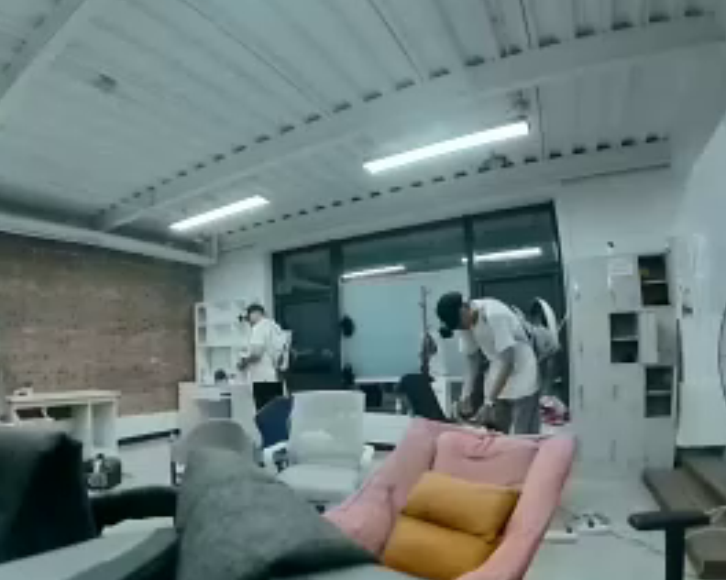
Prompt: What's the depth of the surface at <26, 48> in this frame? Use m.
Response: 1.595m

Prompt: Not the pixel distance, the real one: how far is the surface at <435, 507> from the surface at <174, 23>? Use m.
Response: 2.577m

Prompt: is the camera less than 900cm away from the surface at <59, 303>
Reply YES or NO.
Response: YES

